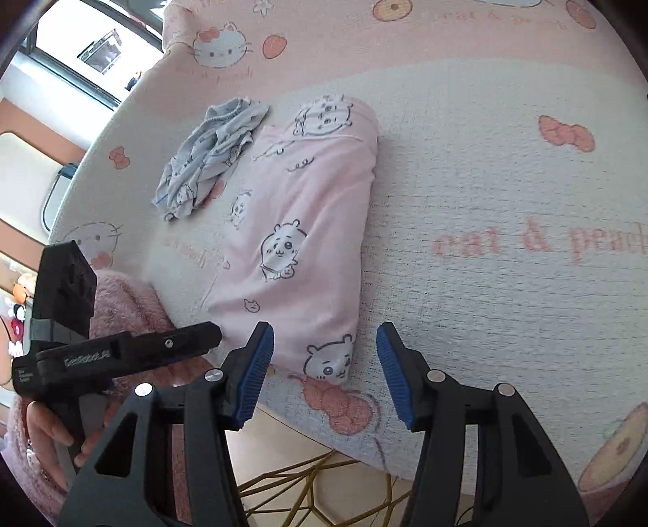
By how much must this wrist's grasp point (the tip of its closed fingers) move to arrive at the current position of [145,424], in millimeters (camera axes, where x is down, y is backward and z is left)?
(10, 80, 54)

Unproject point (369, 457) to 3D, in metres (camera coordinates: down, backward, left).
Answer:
(0.133, -0.138, -0.032)

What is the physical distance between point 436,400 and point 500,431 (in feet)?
0.08

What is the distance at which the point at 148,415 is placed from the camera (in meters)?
0.05

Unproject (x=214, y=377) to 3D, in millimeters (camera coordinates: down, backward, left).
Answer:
(37, -75, 38)

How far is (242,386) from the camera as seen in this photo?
0.239ft

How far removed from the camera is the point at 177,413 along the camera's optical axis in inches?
2.39

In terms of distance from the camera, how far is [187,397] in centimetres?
6.4

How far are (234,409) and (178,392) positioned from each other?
0.02 m

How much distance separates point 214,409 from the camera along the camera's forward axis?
2.44 inches

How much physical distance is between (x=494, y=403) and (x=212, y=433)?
0.09 metres

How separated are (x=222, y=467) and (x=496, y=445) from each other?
0.07 meters

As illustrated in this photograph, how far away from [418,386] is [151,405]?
0.09 metres

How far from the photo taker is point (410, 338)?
0.508 feet

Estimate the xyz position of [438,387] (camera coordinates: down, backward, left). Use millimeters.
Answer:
(38, -69, -38)

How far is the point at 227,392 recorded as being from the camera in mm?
71

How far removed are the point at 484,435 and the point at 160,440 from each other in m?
0.10

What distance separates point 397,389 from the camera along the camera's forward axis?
81 mm

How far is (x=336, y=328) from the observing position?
154 millimetres
